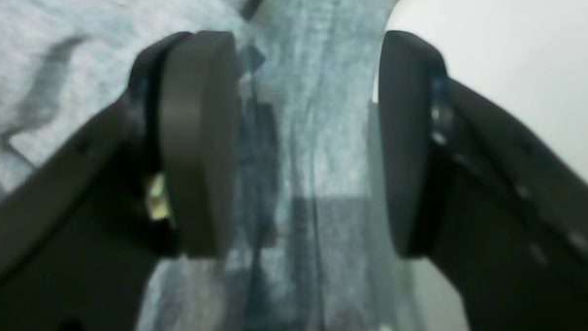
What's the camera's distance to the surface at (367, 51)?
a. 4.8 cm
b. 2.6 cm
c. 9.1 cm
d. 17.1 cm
d.
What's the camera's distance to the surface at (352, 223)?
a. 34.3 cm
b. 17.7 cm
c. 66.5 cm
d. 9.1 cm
b.
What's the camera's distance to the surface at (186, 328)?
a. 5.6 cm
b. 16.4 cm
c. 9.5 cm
b.
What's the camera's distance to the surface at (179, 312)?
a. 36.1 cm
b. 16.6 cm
b.
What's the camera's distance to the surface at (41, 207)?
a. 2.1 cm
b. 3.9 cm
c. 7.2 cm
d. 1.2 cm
c.
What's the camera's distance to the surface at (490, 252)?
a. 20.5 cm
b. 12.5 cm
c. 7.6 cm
c.
